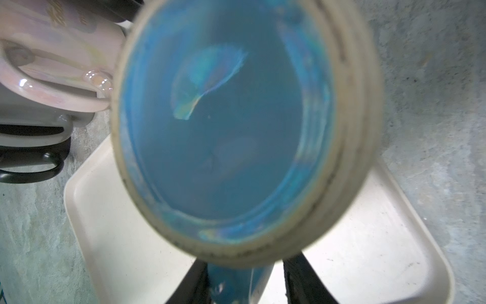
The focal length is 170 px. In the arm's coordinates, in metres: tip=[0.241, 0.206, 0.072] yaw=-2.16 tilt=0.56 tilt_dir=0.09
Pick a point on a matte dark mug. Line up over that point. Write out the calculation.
Matte dark mug: at (56, 153)
Where the gripper would land: (275, 206)
Error right in the image ≈ -0.327 m
Error up in the image ≈ 0.039 m
Image right, in the arm's axes = (cos(yaw), sin(yaw)) = (cos(-2.16), sin(-2.16)) = (-0.556, -0.831)
Image up, in the arm's axes = (-sin(yaw), cos(yaw)) = (0.831, -0.556)
Move = error right × image right + error up × image up = -0.327 × (-0.556, -0.831) + 0.039 × (0.831, -0.556) = (0.214, 0.250) m
New position = tip + move = (0.241, 0.206) + (0.214, 0.250) = (0.455, 0.456) m
Length of the move = √(0.214² + 0.250²) = 0.329 m
Lined up to begin with (within 0.02 m)? 0.329 ≥ 0.02, so no
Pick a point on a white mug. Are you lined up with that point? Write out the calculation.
White mug: at (61, 45)
Where the gripper would land: (275, 206)
Error right in the image ≈ -0.187 m
Error up in the image ≈ 0.137 m
Image right, in the arm's axes = (cos(yaw), sin(yaw)) = (cos(-2.16), sin(-2.16)) = (-0.556, -0.831)
Image up, in the arm's axes = (-sin(yaw), cos(yaw)) = (0.831, -0.556)
Move = error right × image right + error up × image up = -0.187 × (-0.556, -0.831) + 0.137 × (0.831, -0.556) = (0.218, 0.079) m
New position = tip + move = (0.241, 0.206) + (0.218, 0.079) = (0.459, 0.285) m
Length of the move = √(0.218² + 0.079²) = 0.232 m
Lined up (within 0.02 m)? 0.232 ≥ 0.02, so no
